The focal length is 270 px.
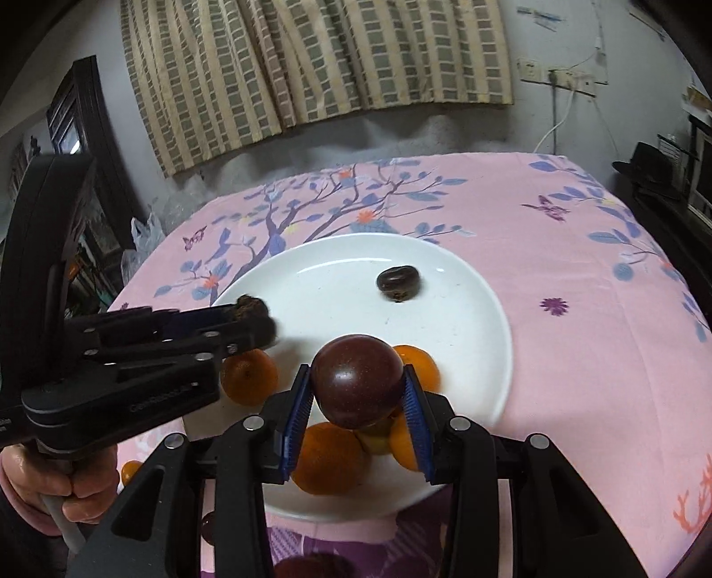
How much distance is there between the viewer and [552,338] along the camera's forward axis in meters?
0.172

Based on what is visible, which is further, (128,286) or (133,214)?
(133,214)

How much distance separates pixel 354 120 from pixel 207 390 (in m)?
0.972

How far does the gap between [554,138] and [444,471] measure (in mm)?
1100

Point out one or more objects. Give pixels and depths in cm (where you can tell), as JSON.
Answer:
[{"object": "wrinkled fruit", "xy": [249, 306]}, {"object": "purple fruit", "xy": [357, 383], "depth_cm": 10.4}]

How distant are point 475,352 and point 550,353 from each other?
63 millimetres

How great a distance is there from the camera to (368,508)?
0.104 meters

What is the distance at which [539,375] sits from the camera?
157 millimetres

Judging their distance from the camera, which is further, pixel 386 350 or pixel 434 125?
pixel 434 125

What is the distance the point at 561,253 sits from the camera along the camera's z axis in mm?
232

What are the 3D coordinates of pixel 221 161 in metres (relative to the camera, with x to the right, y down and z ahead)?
(-0.581, -0.606, 0.953)

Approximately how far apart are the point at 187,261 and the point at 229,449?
43.5cm

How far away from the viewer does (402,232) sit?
1.025 feet

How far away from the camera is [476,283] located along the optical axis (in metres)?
0.199

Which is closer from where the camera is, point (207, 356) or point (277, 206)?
point (207, 356)

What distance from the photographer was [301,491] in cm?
13.1

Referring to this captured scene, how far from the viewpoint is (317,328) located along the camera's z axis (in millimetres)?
234

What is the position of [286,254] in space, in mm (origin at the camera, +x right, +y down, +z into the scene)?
(-75, -51, 278)
